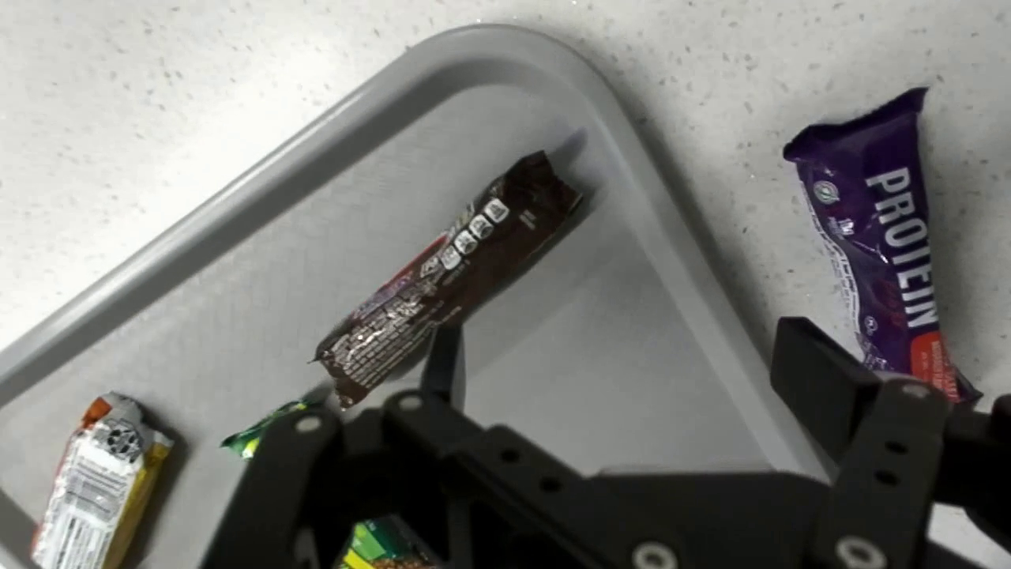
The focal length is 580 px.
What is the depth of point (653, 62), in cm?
22.0
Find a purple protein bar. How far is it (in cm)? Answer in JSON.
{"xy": [889, 237], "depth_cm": 20.8}
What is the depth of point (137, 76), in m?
0.242
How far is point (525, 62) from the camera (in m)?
0.212
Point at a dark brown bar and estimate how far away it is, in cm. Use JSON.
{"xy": [467, 268], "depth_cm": 22.0}
